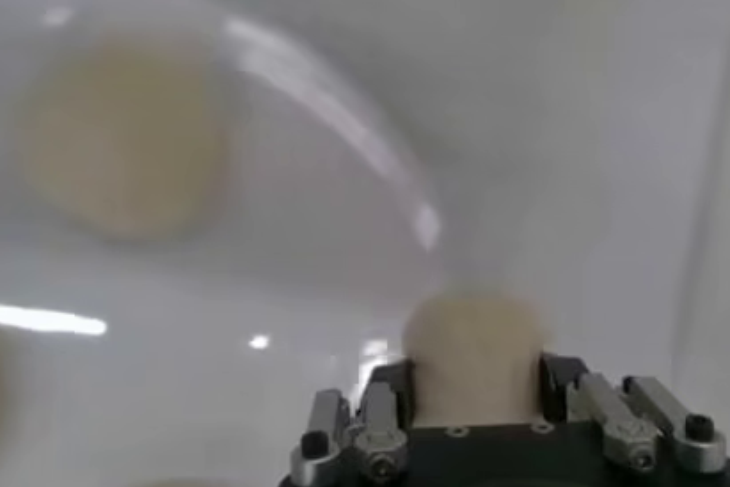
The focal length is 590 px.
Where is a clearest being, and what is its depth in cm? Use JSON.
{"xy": [121, 139], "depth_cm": 26.8}
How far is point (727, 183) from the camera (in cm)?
43.5
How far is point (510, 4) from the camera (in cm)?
35.9
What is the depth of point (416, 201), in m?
0.326
